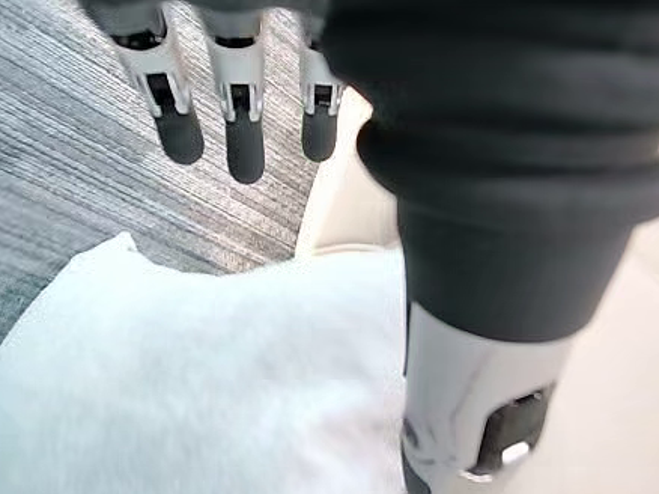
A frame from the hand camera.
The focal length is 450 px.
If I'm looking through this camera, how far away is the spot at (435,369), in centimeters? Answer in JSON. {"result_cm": 8.3}
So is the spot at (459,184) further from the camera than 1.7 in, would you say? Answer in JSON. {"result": true}
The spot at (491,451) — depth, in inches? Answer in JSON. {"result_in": 3.7}
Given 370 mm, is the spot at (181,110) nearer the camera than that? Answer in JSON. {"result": true}
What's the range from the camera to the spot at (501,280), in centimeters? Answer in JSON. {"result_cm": 6.6}
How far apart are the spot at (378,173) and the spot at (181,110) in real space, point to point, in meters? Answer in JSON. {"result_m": 0.109}
